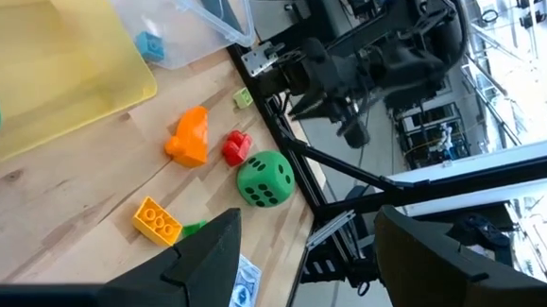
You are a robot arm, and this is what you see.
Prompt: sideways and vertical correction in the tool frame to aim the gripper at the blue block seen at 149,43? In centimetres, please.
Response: Left by 19.4 centimetres; up by 7.0 centimetres.

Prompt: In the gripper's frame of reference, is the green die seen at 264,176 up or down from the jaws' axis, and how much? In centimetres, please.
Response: Down by 14.1 centimetres.

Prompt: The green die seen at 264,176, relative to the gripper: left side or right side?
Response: Left.

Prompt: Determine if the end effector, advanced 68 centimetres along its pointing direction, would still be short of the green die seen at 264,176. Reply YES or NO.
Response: NO.

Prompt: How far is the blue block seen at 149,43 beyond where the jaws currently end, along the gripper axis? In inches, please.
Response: 14.3 inches.

